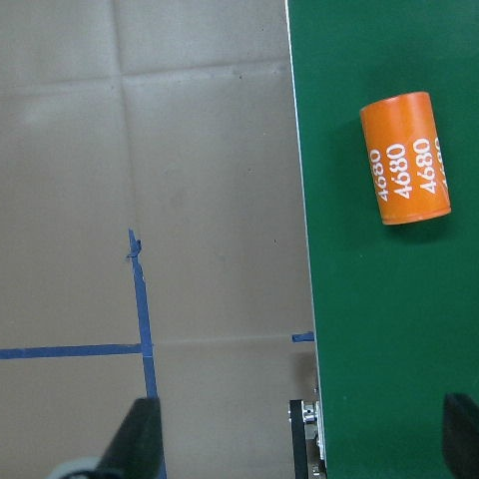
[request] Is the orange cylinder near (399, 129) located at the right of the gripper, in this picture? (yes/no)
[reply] Yes
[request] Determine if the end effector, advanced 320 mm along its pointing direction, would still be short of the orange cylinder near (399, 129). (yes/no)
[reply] No
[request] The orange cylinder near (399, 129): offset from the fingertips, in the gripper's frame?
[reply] Right by 75 mm / up by 117 mm / forward by 152 mm
